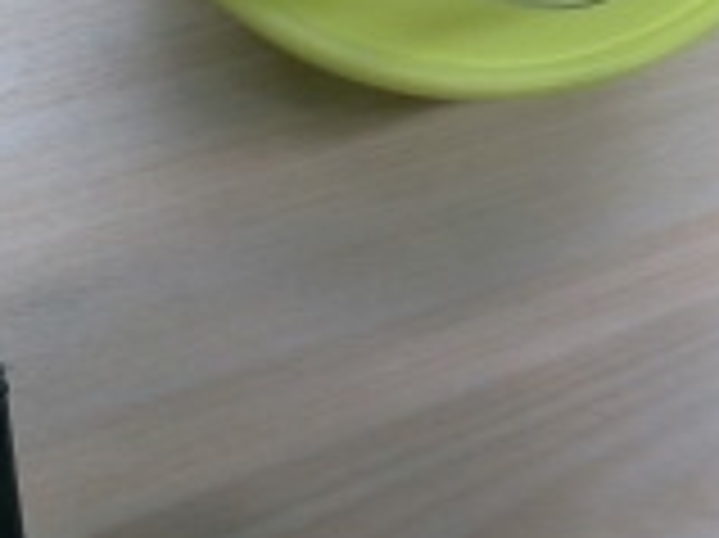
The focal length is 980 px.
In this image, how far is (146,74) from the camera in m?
0.136

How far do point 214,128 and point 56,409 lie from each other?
43mm

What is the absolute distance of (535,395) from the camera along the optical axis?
0.133 meters

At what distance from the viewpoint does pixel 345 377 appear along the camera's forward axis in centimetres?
13.1

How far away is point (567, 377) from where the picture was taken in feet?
0.438

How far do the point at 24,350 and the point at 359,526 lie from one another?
4.9 cm

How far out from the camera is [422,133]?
0.452 feet

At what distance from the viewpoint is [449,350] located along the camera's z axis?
0.133 meters

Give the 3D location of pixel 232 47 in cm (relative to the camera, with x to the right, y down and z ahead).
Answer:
(-1.7, -3.0, 13.7)

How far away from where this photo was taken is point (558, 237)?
137 millimetres

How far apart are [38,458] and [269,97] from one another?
2.25 inches

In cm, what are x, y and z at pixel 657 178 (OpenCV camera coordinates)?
(4.3, -1.3, 14.0)

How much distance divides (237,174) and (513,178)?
1.50 inches

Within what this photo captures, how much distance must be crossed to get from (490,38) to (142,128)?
54 millimetres

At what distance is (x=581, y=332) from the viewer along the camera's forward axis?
13.5cm

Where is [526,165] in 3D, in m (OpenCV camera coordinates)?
(0.024, -0.014, 0.138)

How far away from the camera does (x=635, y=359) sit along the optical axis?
13.5 centimetres
